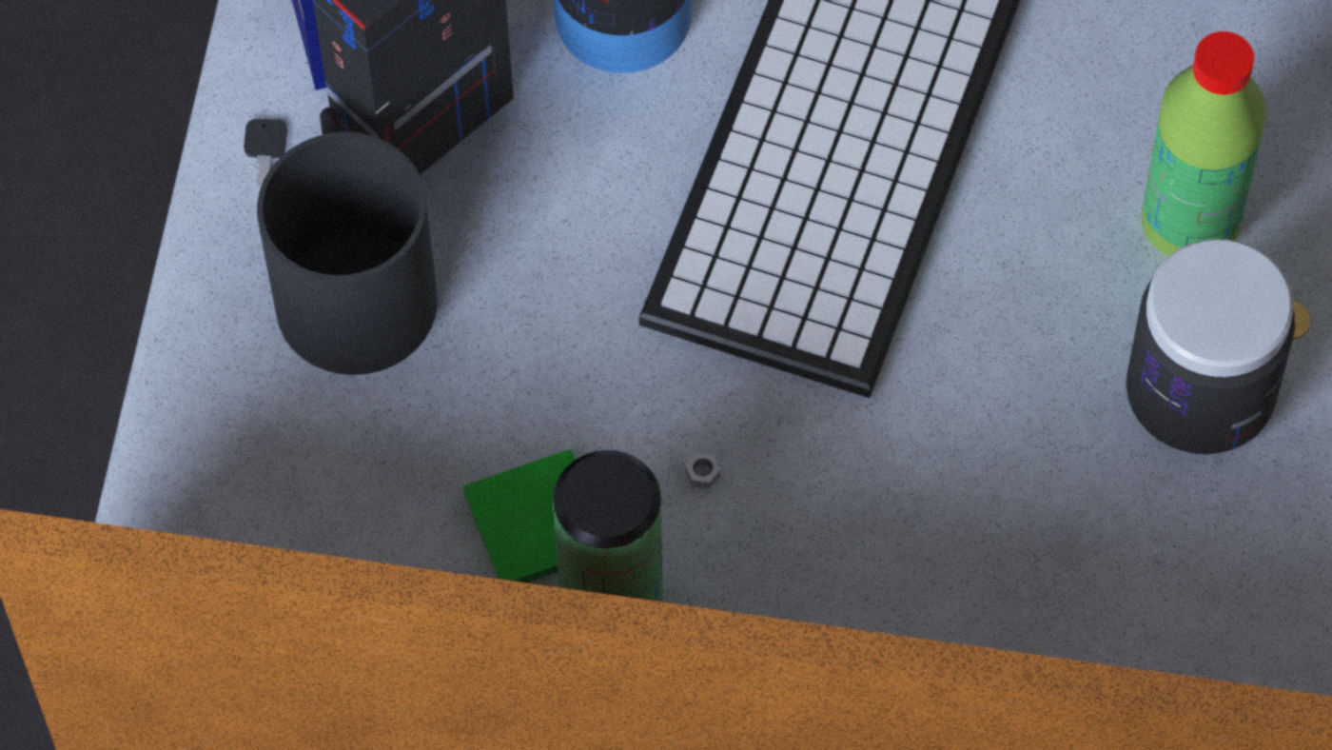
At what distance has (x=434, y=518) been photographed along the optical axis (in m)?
2.264

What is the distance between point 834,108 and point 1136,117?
16.6 cm

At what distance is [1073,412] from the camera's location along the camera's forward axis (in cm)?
228.9

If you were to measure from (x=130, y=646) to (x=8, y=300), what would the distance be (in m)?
1.237

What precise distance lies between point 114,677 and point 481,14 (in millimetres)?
397

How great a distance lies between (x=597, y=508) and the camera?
2.118 metres

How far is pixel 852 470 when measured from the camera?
7.463ft

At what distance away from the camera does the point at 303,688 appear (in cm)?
216.2

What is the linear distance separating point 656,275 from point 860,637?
0.342 m

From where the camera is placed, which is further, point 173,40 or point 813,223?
point 173,40

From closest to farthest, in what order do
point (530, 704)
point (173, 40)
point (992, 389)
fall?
point (530, 704) < point (992, 389) < point (173, 40)

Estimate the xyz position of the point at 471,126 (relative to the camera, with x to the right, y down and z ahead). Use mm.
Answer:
(-106, -136, 2360)

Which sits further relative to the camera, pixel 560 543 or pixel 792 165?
pixel 792 165

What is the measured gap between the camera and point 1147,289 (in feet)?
7.299

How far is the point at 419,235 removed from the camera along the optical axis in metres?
2.220

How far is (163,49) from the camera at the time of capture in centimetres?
344.5

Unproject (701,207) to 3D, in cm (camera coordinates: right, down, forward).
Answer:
(1.9, -9.0, 232.6)

